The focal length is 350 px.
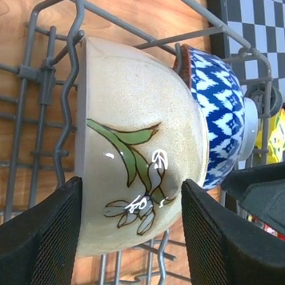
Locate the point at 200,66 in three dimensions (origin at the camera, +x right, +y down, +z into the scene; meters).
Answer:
(0.036, -0.047, 0.216)

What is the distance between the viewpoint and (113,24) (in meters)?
0.278

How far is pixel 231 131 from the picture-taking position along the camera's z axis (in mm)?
215

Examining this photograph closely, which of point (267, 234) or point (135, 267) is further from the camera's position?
point (135, 267)

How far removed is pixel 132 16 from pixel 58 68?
0.095 meters

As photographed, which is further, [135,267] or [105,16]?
[135,267]

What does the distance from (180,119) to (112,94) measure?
0.118 feet

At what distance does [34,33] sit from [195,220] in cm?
17.2

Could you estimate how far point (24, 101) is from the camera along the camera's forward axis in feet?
0.715

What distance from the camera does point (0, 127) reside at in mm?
208

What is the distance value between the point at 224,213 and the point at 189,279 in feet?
0.968

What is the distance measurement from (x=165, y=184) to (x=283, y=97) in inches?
16.58

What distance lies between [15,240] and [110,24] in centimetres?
22.8

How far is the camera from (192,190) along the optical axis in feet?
0.416

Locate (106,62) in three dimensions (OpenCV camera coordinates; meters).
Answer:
(-0.016, -0.035, 0.149)

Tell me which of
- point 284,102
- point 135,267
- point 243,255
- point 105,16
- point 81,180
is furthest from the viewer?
point 284,102

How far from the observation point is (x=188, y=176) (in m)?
0.161

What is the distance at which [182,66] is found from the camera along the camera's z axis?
8.55 inches

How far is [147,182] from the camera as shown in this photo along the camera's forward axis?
0.148 metres

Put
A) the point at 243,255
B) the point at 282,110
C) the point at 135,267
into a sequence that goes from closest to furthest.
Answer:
the point at 243,255, the point at 135,267, the point at 282,110

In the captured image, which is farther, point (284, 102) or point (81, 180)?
point (284, 102)

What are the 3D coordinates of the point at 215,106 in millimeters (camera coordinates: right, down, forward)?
(44, -22, 210)

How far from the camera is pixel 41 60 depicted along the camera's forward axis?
226mm
